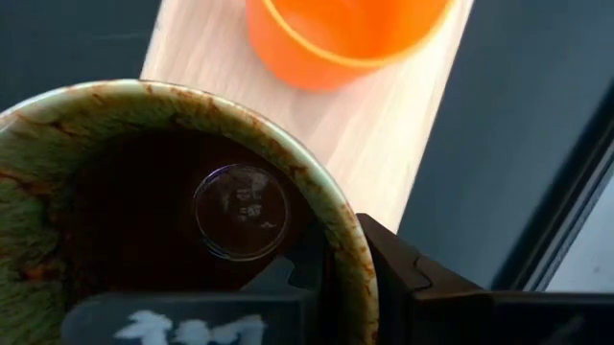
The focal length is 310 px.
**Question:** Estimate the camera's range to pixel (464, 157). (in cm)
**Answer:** Around 29 cm.

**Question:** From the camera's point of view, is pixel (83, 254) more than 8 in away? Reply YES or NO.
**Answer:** NO

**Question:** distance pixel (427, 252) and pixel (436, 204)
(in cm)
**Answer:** About 5 cm apart.

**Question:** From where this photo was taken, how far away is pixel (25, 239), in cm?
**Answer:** Roughly 8 cm from the viewpoint.

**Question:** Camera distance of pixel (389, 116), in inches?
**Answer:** I'd estimate 9 in.

